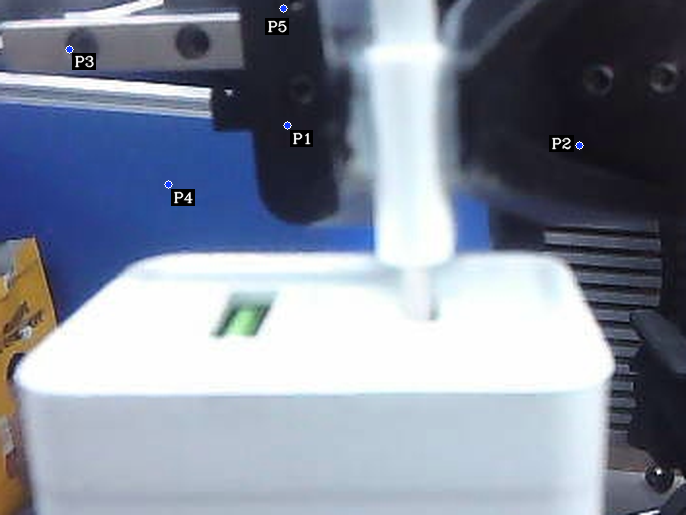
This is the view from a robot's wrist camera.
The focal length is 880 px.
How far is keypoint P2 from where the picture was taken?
143 millimeters
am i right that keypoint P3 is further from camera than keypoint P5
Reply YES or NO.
YES
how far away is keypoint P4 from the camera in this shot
875 millimeters
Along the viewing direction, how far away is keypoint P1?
156 millimeters
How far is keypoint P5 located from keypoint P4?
743 millimeters
